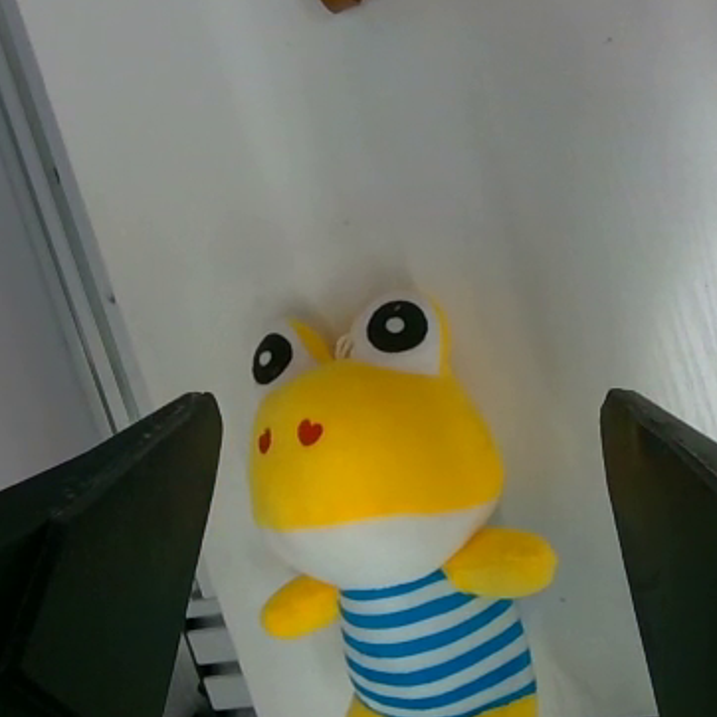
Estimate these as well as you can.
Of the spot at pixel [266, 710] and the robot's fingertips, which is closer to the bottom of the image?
The spot at pixel [266, 710]
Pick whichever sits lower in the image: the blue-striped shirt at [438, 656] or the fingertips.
The blue-striped shirt at [438, 656]
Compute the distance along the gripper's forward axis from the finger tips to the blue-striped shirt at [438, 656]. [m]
0.010m
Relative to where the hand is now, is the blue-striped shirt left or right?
Right
